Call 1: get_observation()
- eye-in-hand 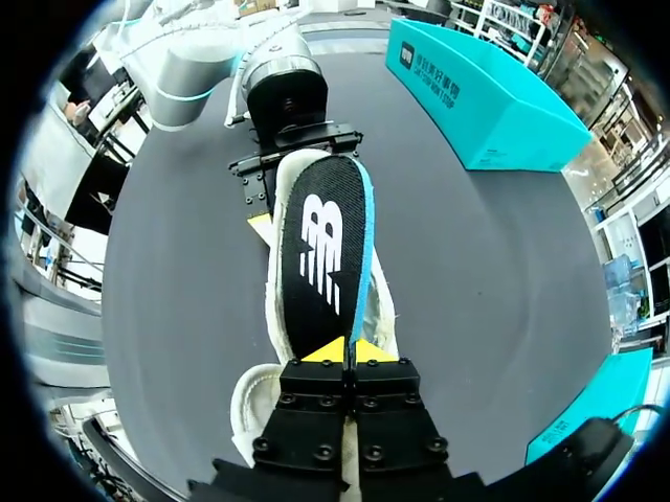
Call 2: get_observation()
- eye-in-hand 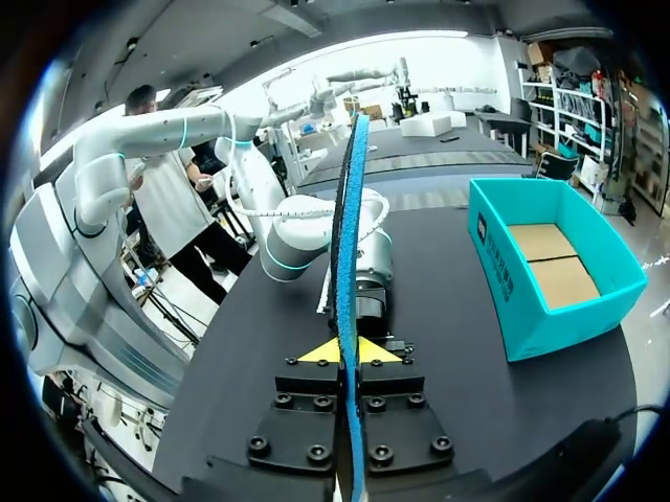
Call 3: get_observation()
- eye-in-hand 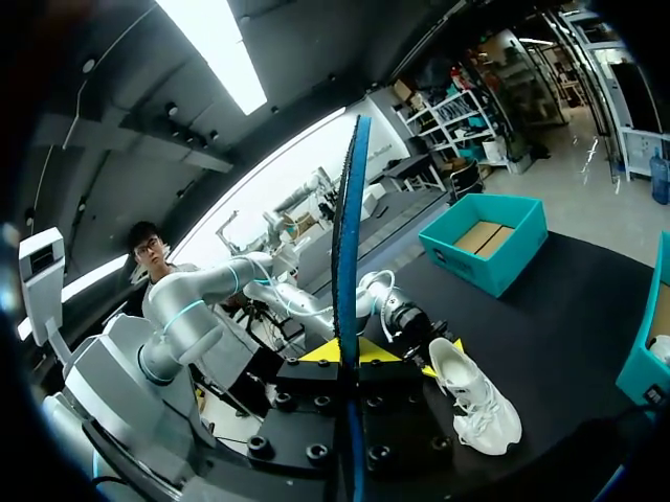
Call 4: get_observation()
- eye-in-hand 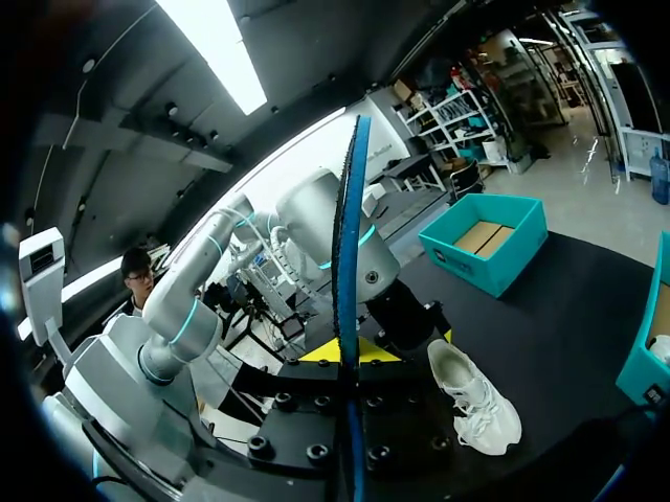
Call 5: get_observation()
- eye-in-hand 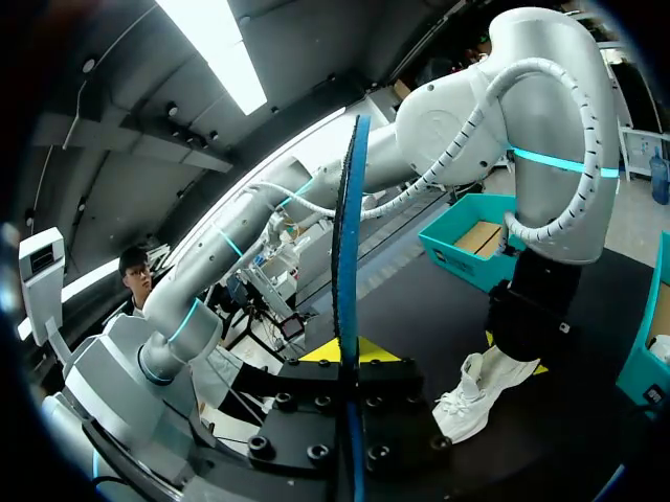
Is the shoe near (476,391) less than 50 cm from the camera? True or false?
True
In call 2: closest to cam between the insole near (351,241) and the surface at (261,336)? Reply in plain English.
From the camera's viewpoint, the closer of the insole near (351,241) and the surface at (261,336) is the insole near (351,241).
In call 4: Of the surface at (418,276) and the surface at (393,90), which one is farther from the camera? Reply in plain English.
Between the surface at (418,276) and the surface at (393,90), the one that lies farther from the camera is the surface at (393,90).
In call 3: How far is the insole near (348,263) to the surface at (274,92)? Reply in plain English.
The insole near (348,263) and the surface at (274,92) sit about 455.2 cm from each other.
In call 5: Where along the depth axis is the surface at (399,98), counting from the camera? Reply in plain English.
The surface at (399,98) is at a depth of 419.2 cm.
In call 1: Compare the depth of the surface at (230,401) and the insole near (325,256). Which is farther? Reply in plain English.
In terms of distance to the camera, between the surface at (230,401) and the insole near (325,256) the larger belongs to the surface at (230,401).
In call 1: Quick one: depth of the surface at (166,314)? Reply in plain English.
Along the camera's viewing axis, the surface at (166,314) is 19.7 cm out.
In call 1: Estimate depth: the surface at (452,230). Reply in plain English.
The scene depth at the surface at (452,230) is 23.8 cm.
